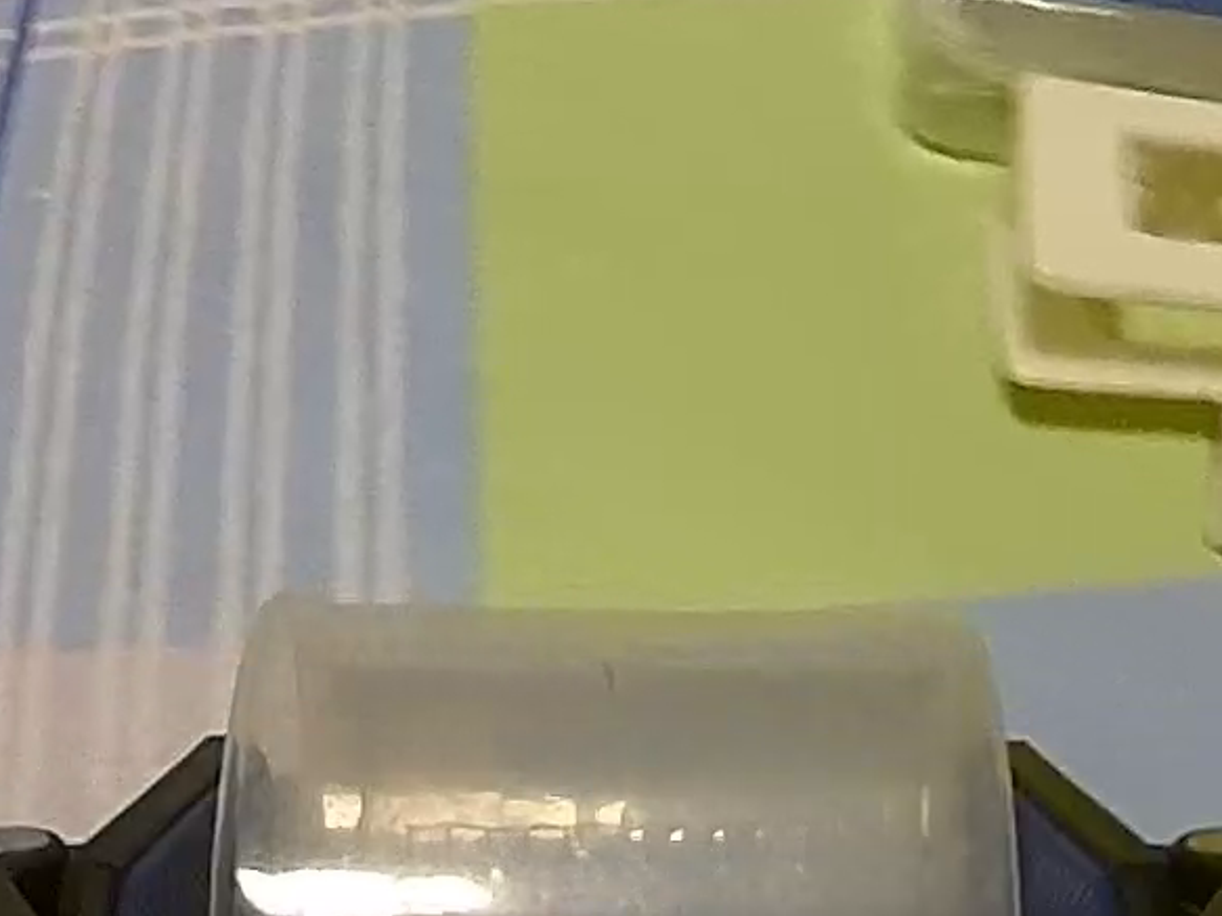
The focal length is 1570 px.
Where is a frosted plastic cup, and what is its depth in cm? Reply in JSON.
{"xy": [537, 868], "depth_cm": 12.3}
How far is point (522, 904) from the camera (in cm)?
12.2
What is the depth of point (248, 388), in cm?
19.5
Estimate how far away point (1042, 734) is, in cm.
16.8
